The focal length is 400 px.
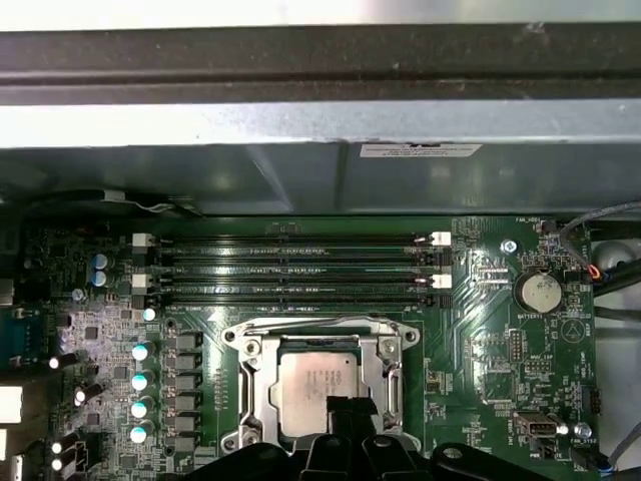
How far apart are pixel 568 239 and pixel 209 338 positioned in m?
0.196

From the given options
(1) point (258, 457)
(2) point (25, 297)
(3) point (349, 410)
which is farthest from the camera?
(2) point (25, 297)

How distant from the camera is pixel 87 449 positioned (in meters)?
0.197

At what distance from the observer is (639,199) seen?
0.171 m

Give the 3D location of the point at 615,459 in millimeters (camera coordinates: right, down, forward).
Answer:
(135, 98, 179)

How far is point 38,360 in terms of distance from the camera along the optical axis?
0.209 m

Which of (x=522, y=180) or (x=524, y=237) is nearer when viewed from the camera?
(x=522, y=180)

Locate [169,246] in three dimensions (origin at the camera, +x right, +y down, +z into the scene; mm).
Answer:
(-79, 0, 208)

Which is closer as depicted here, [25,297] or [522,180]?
[522,180]

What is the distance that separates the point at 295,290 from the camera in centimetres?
20.8

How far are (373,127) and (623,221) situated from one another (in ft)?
0.752

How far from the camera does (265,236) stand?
8.24 inches

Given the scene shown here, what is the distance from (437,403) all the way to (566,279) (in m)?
0.093

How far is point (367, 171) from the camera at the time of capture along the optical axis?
0.415 feet

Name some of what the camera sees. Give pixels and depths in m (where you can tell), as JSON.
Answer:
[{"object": "coin battery", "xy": [542, 291], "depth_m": 0.200}, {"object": "cpu cover", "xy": [262, 385], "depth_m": 0.200}, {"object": "thin wire locking lever", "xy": [321, 322]}]

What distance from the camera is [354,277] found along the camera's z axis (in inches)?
8.12

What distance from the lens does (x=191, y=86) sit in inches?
2.47

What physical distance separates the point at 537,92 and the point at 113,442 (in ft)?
0.788
